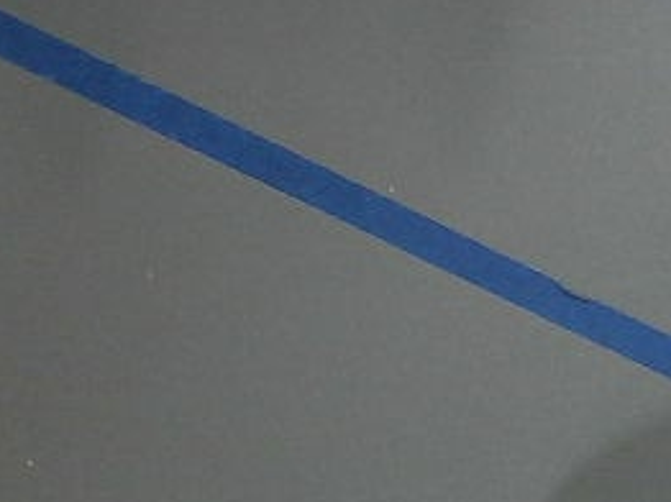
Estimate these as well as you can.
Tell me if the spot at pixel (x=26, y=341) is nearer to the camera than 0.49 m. yes
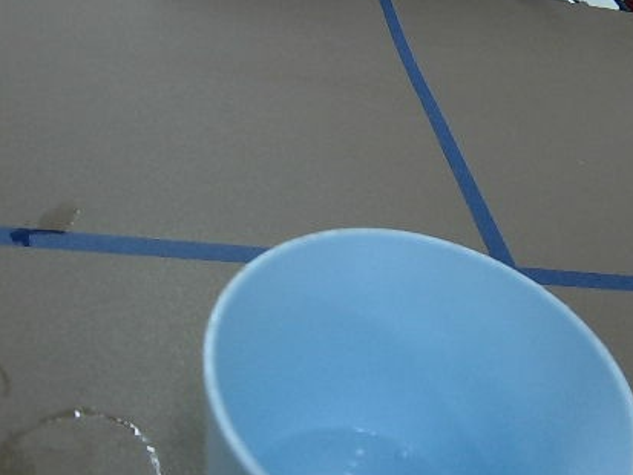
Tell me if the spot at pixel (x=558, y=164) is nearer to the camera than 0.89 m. yes
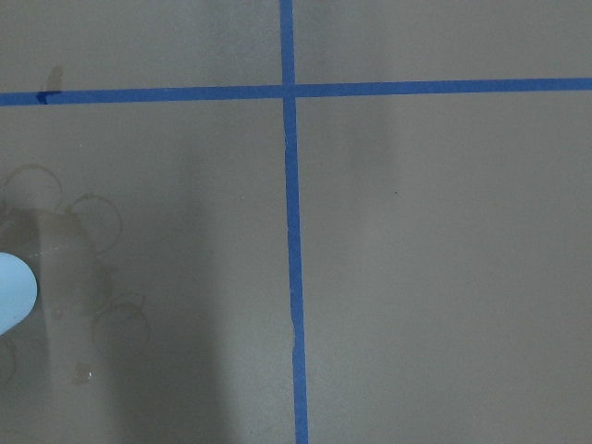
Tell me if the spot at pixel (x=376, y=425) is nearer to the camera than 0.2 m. no
